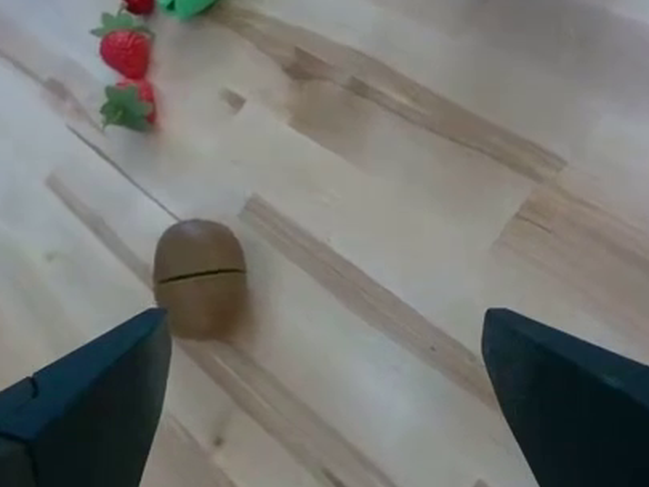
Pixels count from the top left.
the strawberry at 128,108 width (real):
3.1 centimeters
